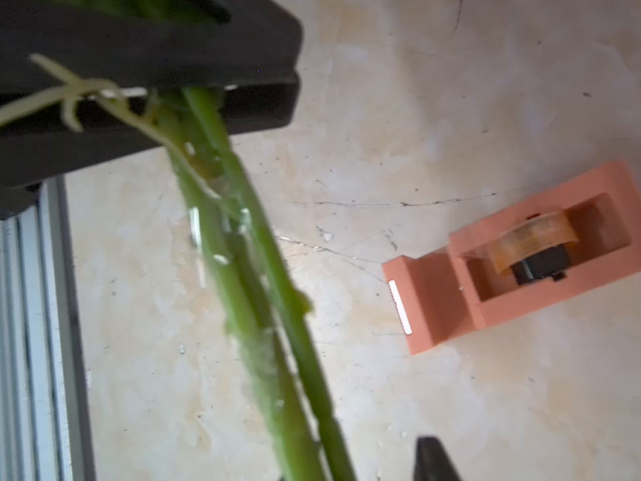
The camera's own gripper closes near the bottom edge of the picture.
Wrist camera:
- Determine the axial distance between the fingertips and the peach-orange dispenser @ (458,290).
- 0.123 m
- Is the arm lined up on the peach-orange dispenser @ (458,290), give or take 0.044 m?
- nope
